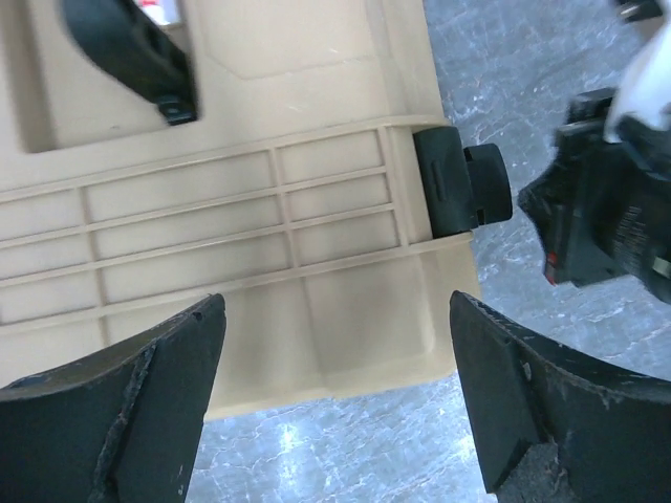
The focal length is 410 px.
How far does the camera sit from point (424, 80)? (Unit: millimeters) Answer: 210 millimeters.
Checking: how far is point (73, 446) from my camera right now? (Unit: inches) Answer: 2.6 inches.
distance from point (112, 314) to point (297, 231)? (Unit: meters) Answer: 0.087 meters.
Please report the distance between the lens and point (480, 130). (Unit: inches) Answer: 15.7 inches.
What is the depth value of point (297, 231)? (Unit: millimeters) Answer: 177 millimeters.
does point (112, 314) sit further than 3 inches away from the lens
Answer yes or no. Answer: Yes.
